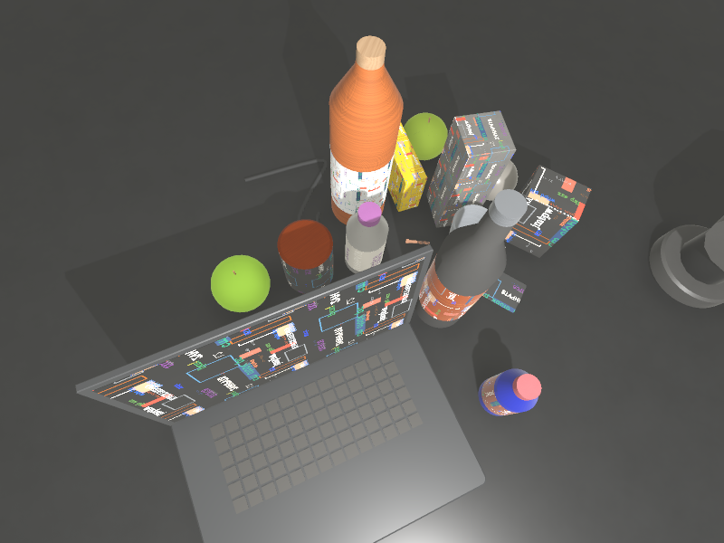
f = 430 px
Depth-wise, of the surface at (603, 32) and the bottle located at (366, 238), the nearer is the bottle located at (366, 238).
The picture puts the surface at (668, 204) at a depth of 76.4 centimeters.
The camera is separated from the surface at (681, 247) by 69.3 centimeters.
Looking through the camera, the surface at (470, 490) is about 56.7 centimeters away.
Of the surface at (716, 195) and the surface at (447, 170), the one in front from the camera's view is the surface at (447, 170).
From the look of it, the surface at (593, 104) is 84.1 centimeters from the camera.
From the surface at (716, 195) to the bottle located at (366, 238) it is 66.4 centimeters.
